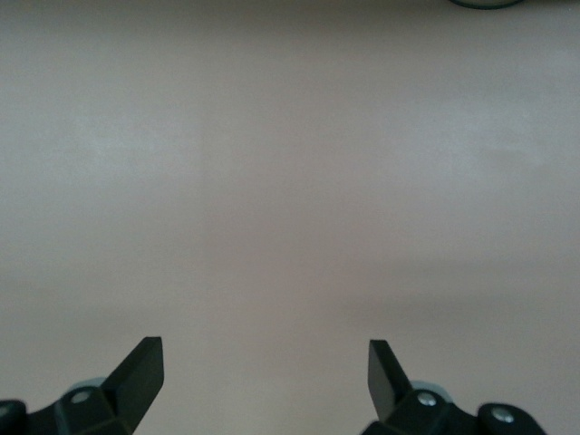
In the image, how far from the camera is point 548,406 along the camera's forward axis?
629 mm

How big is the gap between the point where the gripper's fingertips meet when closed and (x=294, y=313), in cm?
44.9

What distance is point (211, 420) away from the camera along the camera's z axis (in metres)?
0.614

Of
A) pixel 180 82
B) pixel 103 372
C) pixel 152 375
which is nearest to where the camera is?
pixel 152 375

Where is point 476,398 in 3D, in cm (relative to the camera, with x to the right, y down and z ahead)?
(33.1, 32.3, 62.5)

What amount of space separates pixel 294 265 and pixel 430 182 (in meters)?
0.269

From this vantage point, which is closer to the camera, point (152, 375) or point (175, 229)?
point (152, 375)

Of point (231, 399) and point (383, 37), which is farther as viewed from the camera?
point (231, 399)

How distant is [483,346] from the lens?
0.616m

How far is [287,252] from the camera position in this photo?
1.940 ft

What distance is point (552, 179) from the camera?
1.951ft

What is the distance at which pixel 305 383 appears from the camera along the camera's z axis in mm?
613

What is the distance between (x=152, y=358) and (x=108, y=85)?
55.4 cm

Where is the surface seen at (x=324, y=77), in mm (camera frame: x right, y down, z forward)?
(53, -230, 570)

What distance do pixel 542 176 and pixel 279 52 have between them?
49.0cm

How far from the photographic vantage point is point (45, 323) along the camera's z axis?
1.933 ft

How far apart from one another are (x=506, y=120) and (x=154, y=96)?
583 mm

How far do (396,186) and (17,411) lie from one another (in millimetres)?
558

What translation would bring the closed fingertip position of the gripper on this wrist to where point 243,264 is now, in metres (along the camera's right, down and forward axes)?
(-0.072, 0.016, 0.427)

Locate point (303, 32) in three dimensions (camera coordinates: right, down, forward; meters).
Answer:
(0.017, -0.301, 0.562)

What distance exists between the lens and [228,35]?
0.559 m

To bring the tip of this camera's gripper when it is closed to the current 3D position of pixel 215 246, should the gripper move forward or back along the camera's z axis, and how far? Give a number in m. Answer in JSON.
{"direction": "forward", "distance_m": 0.423}

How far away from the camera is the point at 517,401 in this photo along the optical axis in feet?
2.056

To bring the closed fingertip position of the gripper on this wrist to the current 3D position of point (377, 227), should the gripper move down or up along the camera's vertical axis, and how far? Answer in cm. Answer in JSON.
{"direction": "up", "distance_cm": 4.5}

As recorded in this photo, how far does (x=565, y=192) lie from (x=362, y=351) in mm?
444

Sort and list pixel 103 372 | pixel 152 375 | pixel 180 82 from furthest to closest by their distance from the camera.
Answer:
pixel 103 372 > pixel 180 82 > pixel 152 375
